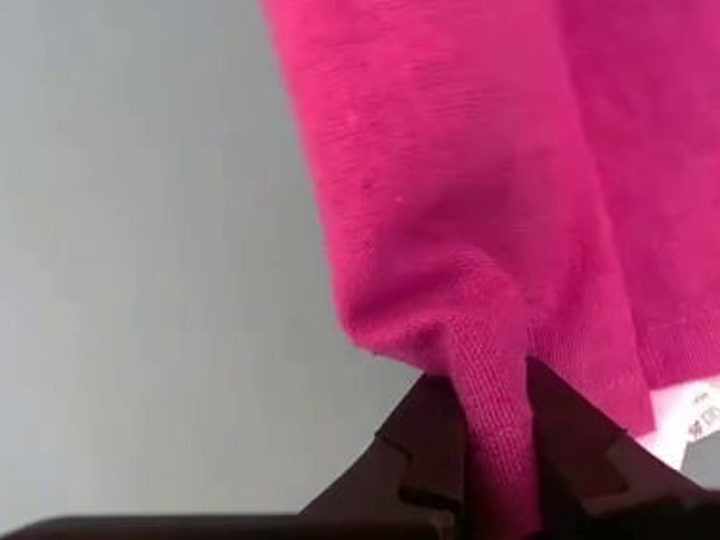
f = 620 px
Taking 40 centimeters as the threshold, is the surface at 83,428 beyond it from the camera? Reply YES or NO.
NO
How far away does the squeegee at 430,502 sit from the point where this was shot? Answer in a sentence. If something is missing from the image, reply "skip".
skip
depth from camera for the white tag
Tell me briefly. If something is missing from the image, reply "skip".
Roughly 13 centimeters.
